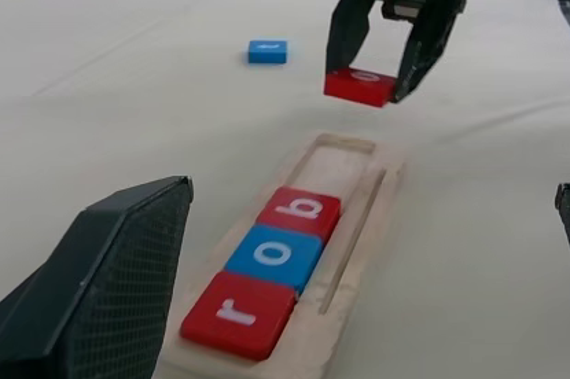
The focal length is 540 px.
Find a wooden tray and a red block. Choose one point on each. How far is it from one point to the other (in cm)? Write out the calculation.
Wooden tray: pixel (357, 172), depth ~ 29.5 cm
Red block: pixel (242, 312), depth ~ 18.7 cm
Gap across the image ~ 6.5 cm
Depth gap = 29.5 - 18.7 = 10.8 cm
Straight-line distance = sqrt(gap across the image**2 + depth gap**2) = sqrt(6.5**2 + 10.8**2) = 12.6 cm
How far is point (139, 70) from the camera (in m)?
0.421
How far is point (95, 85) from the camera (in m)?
0.391
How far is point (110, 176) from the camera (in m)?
0.281
